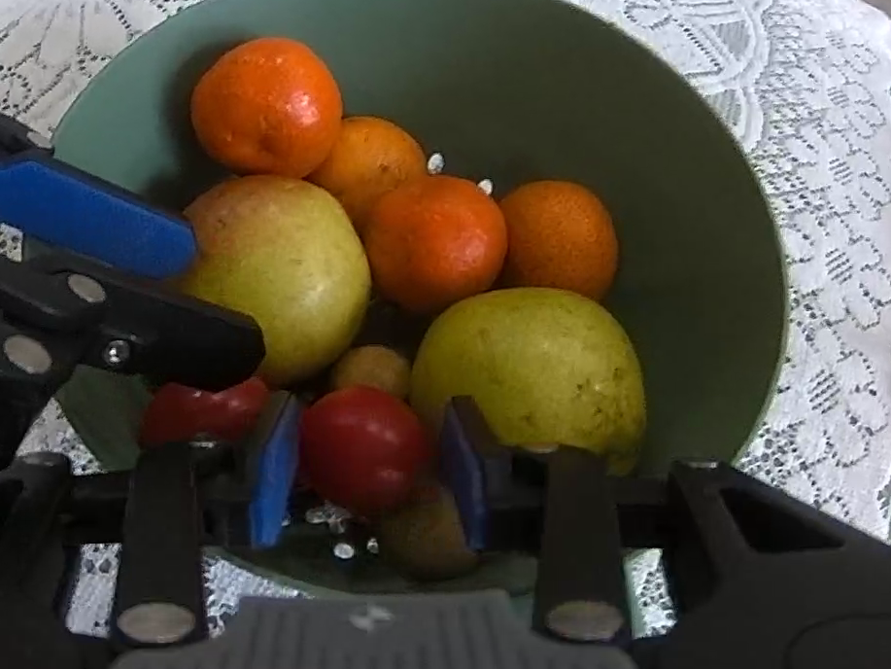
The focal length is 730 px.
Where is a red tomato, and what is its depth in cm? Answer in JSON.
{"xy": [363, 442], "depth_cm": 13.7}
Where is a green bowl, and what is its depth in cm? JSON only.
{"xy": [504, 78], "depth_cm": 24.4}
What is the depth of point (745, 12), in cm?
38.2
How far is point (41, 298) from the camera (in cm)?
10.5
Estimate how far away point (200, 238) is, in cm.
19.6
